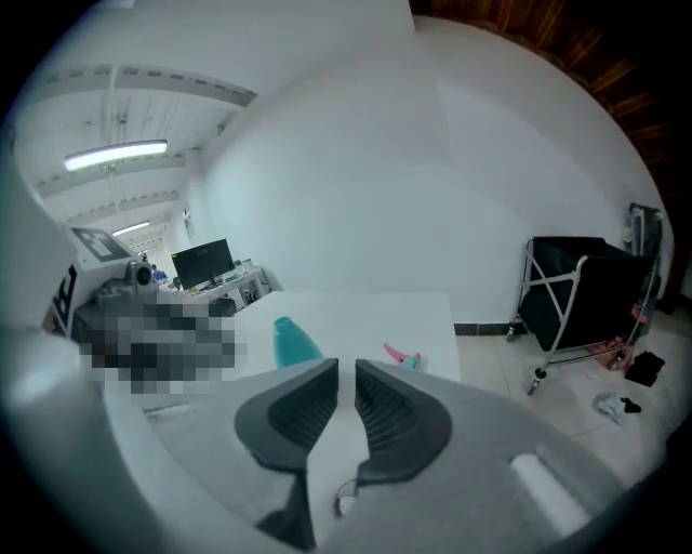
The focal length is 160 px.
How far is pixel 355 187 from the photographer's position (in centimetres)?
108.2

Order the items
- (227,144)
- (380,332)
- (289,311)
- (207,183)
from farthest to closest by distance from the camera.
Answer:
(207,183) → (227,144) → (289,311) → (380,332)

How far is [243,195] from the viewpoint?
155.1 cm

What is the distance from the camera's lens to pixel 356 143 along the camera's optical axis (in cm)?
95.0

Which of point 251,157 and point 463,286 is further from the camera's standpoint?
point 251,157

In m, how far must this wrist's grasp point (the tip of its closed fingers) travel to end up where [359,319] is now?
0.331

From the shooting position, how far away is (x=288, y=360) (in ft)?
0.632

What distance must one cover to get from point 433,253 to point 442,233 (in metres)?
0.153

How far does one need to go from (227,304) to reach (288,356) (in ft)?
6.887

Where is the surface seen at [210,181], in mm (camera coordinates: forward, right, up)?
(1746, -1993, 1404)

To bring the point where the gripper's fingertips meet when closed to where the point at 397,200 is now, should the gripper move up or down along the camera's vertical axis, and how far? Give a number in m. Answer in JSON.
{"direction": "up", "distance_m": 0.568}

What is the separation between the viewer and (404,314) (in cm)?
40.8

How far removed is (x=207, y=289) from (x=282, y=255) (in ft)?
2.733

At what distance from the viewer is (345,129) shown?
3.058 feet

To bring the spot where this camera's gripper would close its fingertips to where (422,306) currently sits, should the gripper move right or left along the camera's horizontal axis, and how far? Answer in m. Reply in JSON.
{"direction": "right", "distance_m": 0.209}

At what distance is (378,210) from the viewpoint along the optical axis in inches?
42.52

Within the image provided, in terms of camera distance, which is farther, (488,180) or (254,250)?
(254,250)

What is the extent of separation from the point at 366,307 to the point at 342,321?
0.294 ft

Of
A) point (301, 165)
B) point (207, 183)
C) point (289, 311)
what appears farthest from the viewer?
point (207, 183)

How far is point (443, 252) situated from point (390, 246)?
1.217ft

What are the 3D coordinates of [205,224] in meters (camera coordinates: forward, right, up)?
(2.004, -2.203, 0.831)

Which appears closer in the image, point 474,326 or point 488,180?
point 488,180

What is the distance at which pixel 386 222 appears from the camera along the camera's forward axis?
1.091m

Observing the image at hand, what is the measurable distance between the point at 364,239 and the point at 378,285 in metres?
0.379

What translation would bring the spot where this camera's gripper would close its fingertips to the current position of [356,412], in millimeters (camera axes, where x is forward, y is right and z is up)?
(87, 19, -139)

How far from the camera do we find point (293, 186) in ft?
4.170

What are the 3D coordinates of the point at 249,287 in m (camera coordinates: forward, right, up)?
(1.768, -1.169, -0.111)
